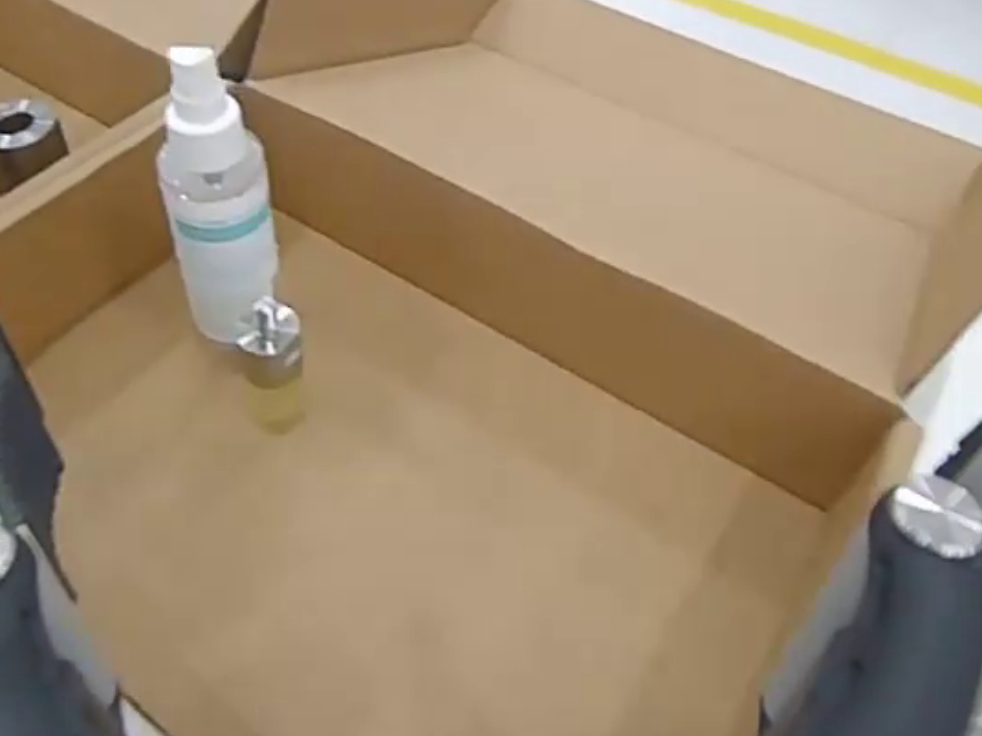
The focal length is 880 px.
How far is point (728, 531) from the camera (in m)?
0.341
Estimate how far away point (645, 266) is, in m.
0.349
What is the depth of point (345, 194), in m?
0.418
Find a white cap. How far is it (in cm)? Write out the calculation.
Location: (200, 121)
Opposite edges: (207, 48), (207, 171)
Apparent size = 171 - 48 = 123 px
Actual size ≈ 4.5 cm
Distance from the camera = focal length · actual size / apparent size = 880 · 4.5 / 123 = 32.2 cm
